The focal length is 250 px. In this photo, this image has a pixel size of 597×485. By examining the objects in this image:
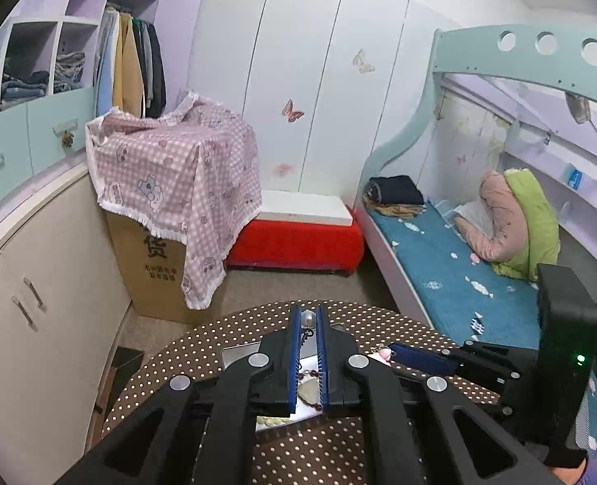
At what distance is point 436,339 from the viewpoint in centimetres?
35.2

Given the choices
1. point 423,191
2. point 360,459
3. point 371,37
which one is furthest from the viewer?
point 423,191

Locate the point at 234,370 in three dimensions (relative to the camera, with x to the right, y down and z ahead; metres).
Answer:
(-0.021, 0.041, 0.072)

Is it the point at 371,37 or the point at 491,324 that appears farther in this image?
the point at 371,37

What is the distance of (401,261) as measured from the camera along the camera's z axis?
1.07m

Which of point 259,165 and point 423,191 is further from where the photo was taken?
point 423,191

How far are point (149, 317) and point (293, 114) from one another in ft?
4.41

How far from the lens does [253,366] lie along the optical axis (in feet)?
0.25

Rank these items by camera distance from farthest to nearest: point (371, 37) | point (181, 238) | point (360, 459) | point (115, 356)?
point (371, 37), point (115, 356), point (181, 238), point (360, 459)

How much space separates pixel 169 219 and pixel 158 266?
0.31m

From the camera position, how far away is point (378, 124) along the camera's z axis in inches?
54.26

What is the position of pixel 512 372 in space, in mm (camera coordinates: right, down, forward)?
(151, 92, 114)

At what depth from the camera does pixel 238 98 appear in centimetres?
123.9

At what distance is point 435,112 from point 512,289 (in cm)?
117.6

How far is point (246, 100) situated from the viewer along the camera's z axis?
125.4 centimetres

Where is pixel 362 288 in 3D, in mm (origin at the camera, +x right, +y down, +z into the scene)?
(393, 280, 1505)

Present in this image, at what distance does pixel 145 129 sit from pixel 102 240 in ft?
1.57

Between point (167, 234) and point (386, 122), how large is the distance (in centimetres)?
134.6

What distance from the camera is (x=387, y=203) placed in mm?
1366

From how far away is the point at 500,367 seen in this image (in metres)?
0.12

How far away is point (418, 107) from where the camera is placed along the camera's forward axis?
1.30 meters

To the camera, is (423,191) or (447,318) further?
(423,191)
